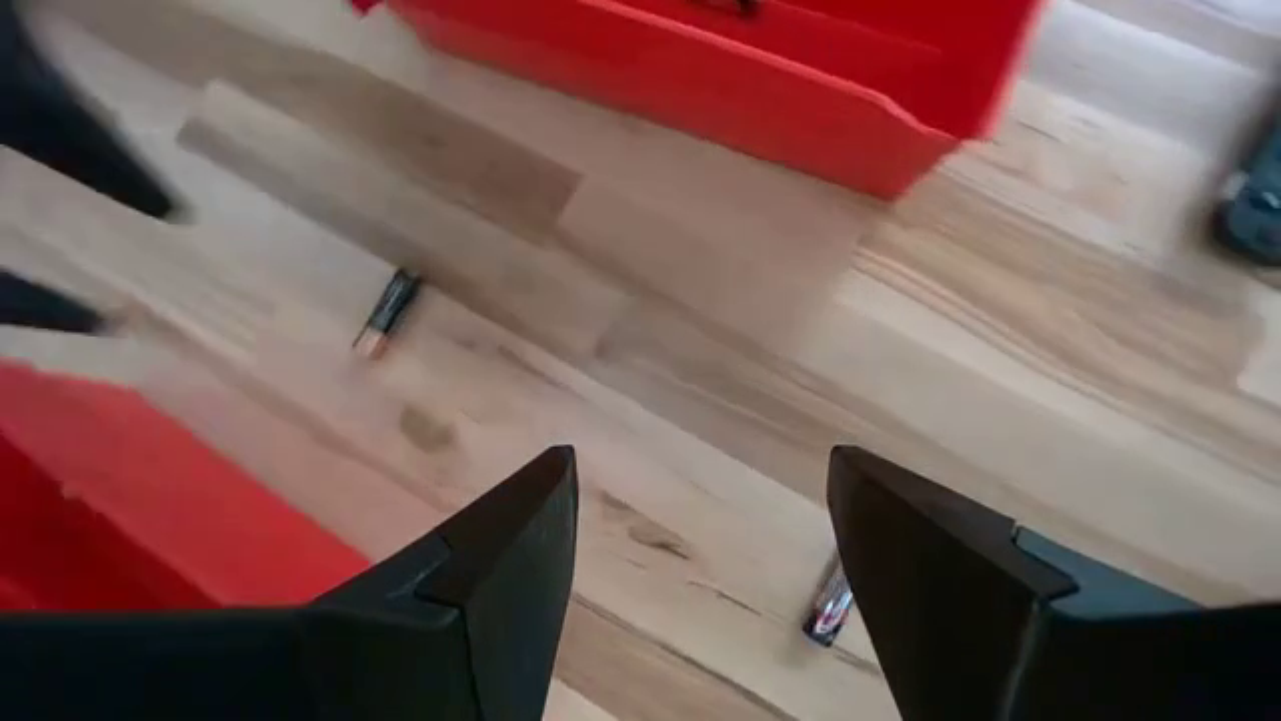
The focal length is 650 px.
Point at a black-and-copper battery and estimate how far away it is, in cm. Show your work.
Position in the image: (403, 289)
Edge pixels: (363, 356), (412, 273)
Apparent size = √((412 - 363)² + (356 - 273)²) = 96 px
Physical size ≈ 5.1 cm
Distance from the camera = focal length · physical size / apparent size = 650 · 5.1 / 96 = 34.5 cm
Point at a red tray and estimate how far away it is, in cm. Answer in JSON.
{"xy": [843, 87], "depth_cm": 21.3}
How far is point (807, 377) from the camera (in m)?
0.304
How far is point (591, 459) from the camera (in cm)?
31.5
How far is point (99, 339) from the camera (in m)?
0.365
